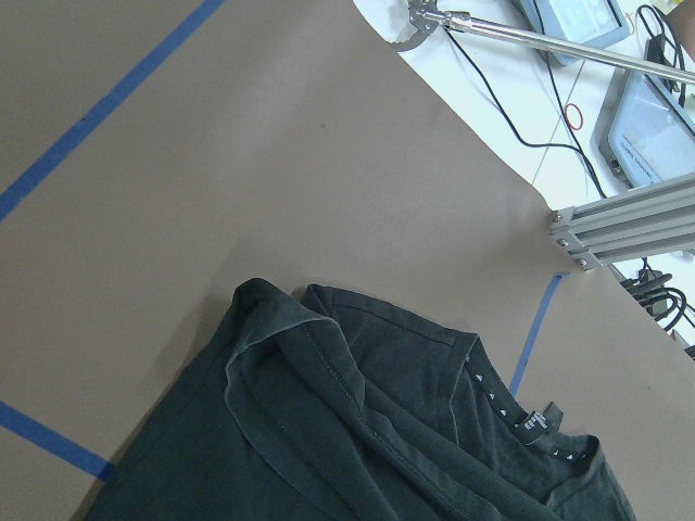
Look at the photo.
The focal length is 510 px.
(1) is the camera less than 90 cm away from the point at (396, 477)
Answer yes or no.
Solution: Yes
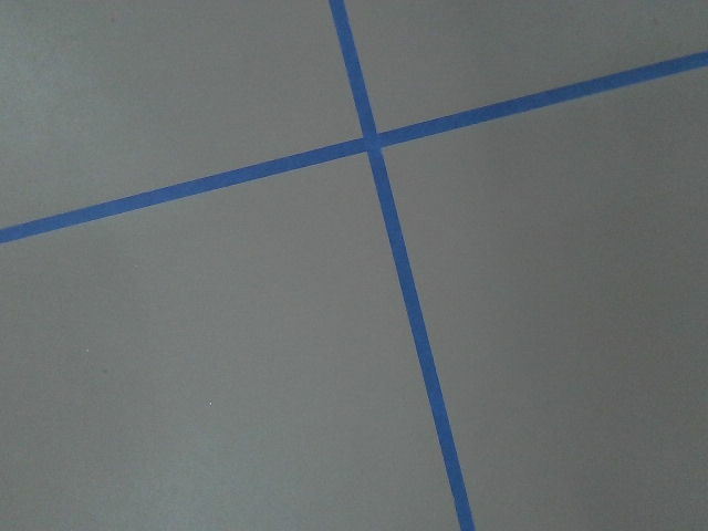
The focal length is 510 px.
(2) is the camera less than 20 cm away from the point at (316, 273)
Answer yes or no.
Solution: No
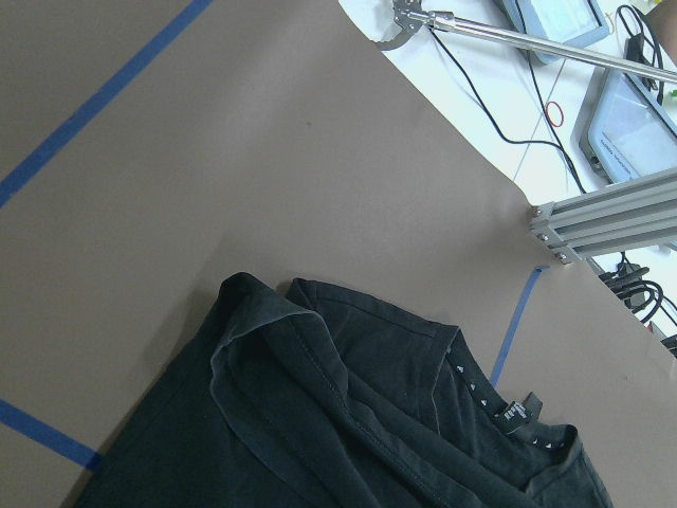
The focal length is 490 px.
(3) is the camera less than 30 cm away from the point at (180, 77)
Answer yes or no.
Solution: No
